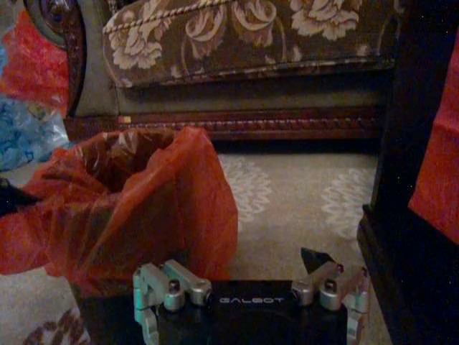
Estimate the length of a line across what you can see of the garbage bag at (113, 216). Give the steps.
True span: about 24.0 cm
Endpoints: (100, 133), (126, 292)
Span in pixels = sqrt((126 - 100)^2 + (292 - 133)^2) = 161 px
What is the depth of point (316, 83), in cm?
81.0
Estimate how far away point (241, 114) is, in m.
0.889
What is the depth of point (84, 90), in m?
0.942
